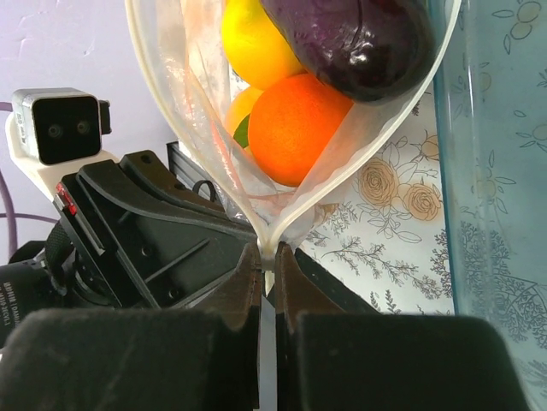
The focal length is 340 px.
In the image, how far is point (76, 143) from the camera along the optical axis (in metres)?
0.216

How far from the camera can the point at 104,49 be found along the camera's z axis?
0.546m

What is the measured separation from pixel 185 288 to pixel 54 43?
0.521m

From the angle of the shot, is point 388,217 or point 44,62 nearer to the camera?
point 388,217

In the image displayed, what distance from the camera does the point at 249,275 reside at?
4.10 inches

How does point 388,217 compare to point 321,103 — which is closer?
point 321,103

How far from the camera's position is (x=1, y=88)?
49.9 cm

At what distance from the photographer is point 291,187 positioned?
21.1cm

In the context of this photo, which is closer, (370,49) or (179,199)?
(370,49)

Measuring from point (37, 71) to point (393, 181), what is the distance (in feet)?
1.835

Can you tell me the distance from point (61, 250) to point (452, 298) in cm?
27.1

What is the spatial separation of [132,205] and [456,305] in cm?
22.2

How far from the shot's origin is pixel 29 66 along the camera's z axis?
50.5 cm

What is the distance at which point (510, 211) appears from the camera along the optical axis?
0.189m

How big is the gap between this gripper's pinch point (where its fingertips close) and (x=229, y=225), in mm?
33

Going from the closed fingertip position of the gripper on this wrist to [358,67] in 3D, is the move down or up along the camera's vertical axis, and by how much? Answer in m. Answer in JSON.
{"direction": "up", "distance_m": 0.077}

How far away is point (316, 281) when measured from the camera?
37.1 centimetres

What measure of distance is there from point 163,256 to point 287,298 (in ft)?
0.416

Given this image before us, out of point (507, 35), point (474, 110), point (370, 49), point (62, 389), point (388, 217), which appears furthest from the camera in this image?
point (388, 217)

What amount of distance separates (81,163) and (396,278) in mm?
248

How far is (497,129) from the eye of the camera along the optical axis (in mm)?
185

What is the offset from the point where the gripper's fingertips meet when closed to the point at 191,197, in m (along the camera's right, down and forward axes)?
(-0.048, -0.026, 0.053)

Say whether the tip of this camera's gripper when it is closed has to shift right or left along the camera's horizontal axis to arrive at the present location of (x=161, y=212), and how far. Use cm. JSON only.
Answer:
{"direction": "left", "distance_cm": 5.9}

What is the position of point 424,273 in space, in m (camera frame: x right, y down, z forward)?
(0.112, 0.048, 0.248)

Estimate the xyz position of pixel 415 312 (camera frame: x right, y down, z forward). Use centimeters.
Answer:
(11.2, 8.1, 26.3)

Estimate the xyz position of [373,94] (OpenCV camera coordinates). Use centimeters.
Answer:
(4.3, -4.9, 14.2)

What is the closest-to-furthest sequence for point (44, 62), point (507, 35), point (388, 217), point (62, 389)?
1. point (62, 389)
2. point (507, 35)
3. point (388, 217)
4. point (44, 62)
